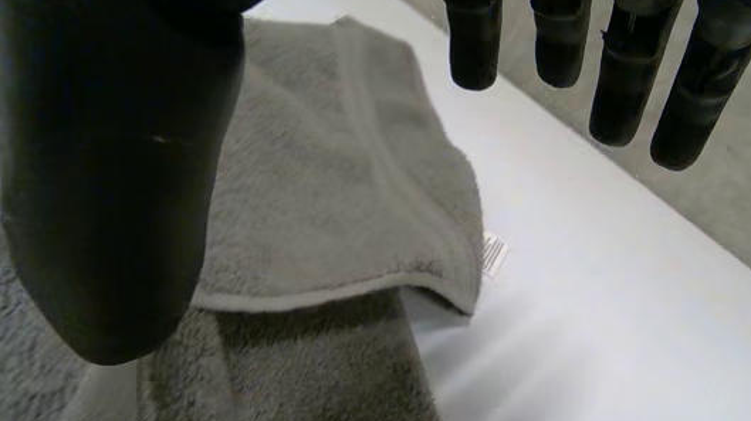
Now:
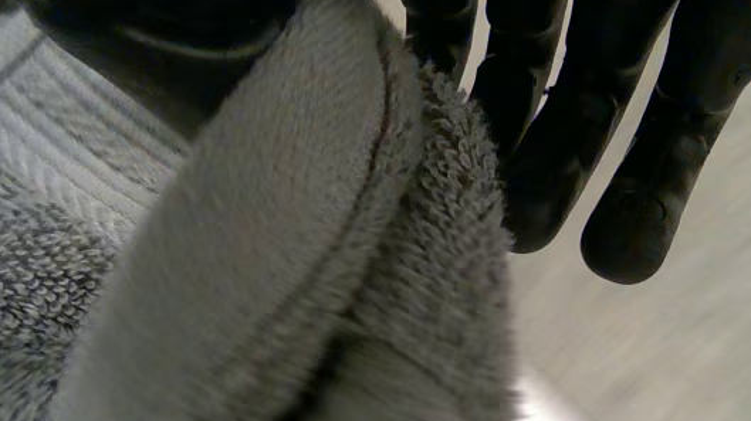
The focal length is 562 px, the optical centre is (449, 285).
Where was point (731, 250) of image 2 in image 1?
out of view
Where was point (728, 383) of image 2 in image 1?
out of view
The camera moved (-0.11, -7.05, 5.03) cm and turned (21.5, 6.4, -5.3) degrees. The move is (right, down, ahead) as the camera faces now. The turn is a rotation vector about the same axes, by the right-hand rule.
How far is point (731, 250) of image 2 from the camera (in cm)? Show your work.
Match in image 1: out of view, so can't triangulate
Depth by eye ≈ 56.5 cm
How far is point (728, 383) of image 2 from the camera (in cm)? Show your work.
Match in image 1: out of view, so can't triangulate
Depth by eye ≈ 55.9 cm
